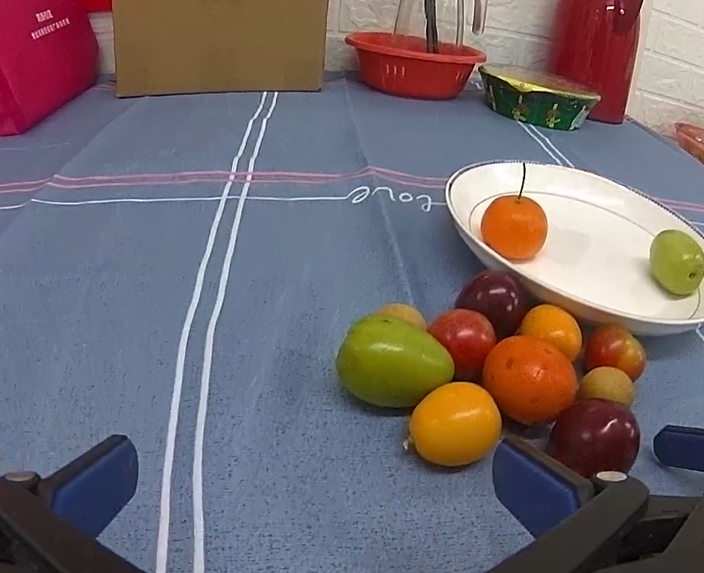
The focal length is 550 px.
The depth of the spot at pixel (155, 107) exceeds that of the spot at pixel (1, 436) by 36.2cm.
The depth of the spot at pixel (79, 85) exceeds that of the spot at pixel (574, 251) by 25.2cm.
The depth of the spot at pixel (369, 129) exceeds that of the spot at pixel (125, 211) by 16.8cm.
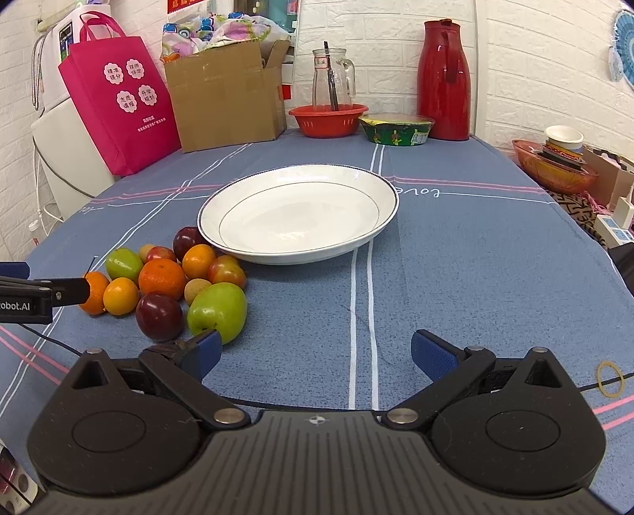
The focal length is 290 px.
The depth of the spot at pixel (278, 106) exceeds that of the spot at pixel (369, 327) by 45.5cm.
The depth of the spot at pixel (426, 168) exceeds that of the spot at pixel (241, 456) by 37.1cm.
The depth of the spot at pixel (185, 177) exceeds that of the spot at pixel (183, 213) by 12.8cm.
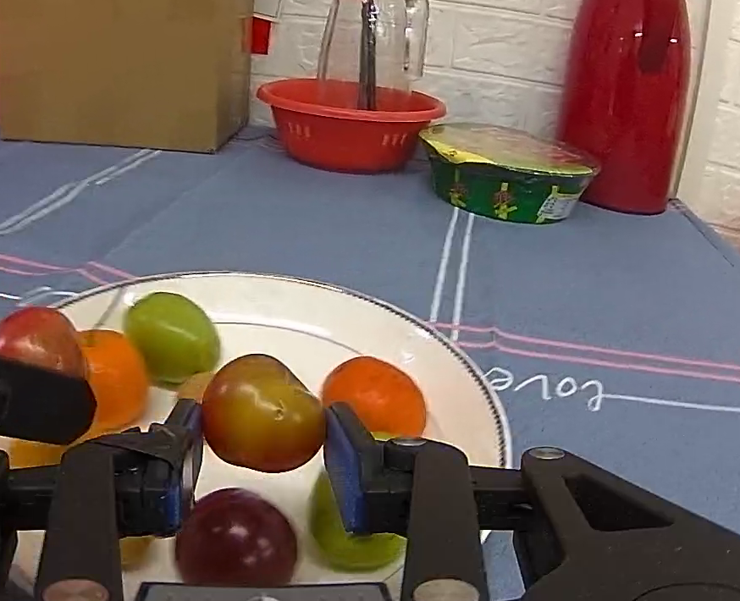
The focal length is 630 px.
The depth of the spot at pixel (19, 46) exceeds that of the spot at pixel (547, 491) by 43.3cm.
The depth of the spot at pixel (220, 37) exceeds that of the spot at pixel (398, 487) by 43.3cm.
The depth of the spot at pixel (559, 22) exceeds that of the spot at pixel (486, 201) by 11.6cm.
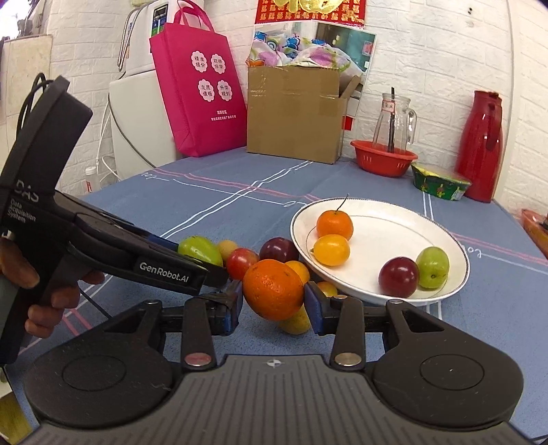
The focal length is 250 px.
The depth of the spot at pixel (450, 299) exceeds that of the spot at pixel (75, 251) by 10.9cm.
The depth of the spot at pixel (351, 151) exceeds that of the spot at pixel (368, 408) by 67.5cm.
